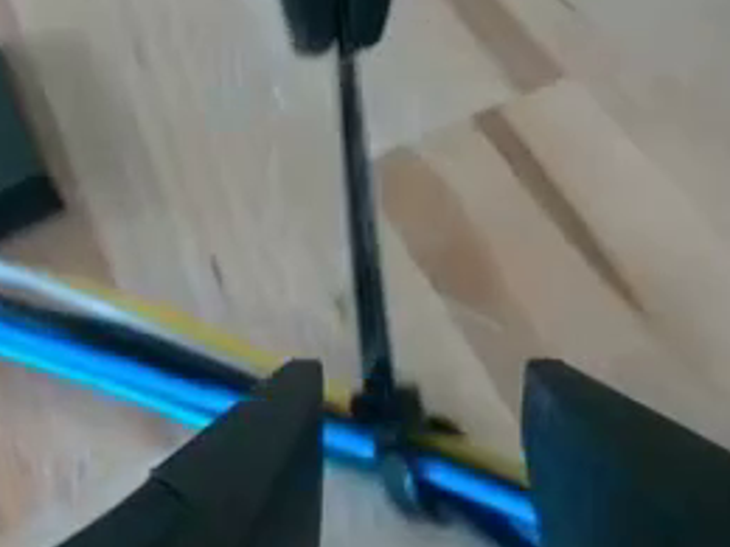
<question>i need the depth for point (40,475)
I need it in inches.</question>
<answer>4.9 in.</answer>
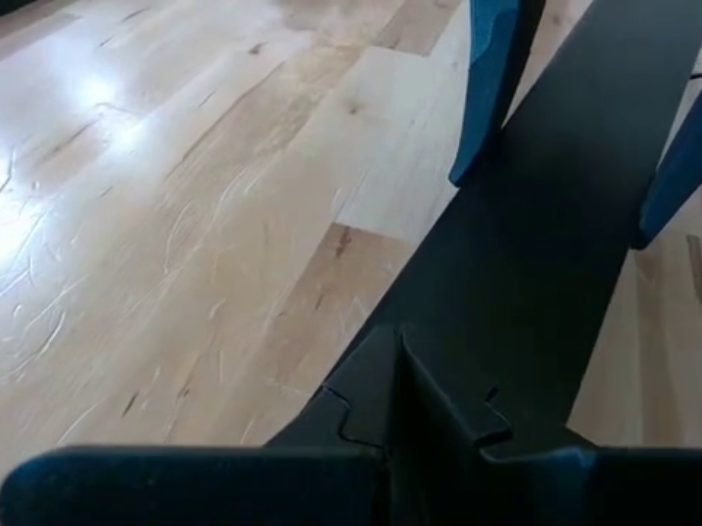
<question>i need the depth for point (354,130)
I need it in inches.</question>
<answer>9.4 in.</answer>
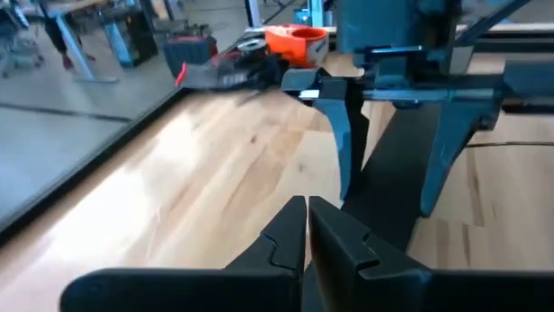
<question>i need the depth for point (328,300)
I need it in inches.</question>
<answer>3.0 in.</answer>
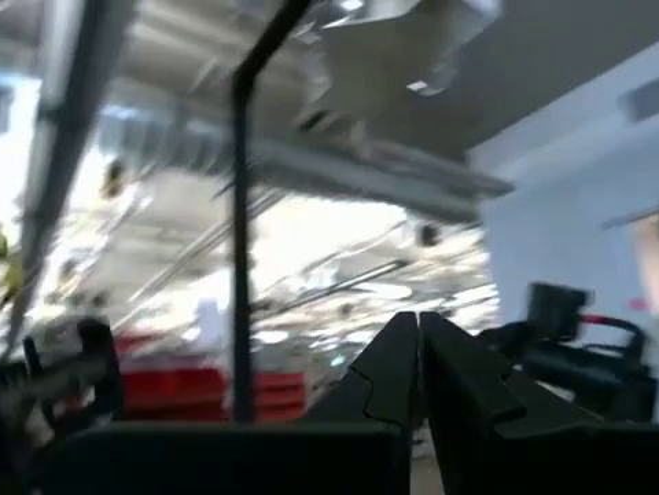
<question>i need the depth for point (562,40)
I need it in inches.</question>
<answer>83.8 in.</answer>
